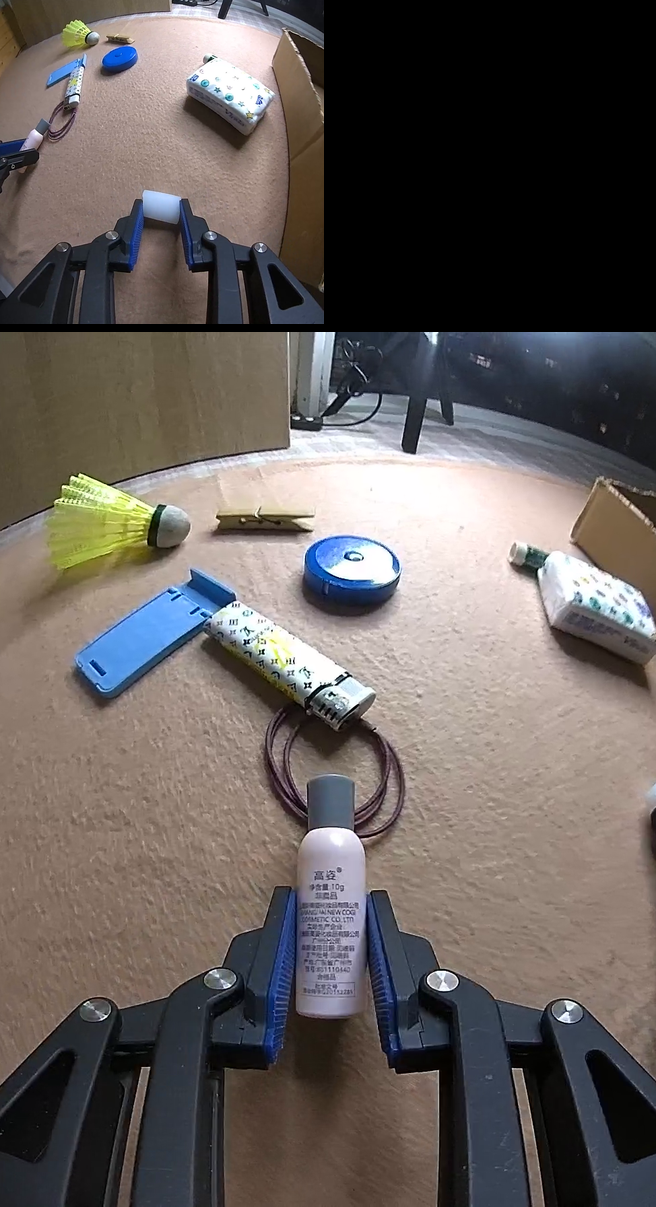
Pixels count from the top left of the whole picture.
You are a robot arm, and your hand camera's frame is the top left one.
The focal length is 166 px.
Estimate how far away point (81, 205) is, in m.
0.141
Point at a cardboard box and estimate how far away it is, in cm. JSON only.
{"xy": [294, 88], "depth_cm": 11.0}
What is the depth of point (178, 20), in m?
0.231
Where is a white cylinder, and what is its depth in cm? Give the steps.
Pixel: (160, 208)
Opposite edges: (157, 220), (163, 192)
Size in the image = √((163 − 157)² + (220 − 192)²) = 29 px
Actual size ≈ 2.2 cm
Depth = focal length × actual size ÷ size in the image = 166 × 2.2 ÷ 29 = 12.6 cm
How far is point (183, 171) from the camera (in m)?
0.139
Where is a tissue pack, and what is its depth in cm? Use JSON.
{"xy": [230, 96], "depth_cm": 12.5}
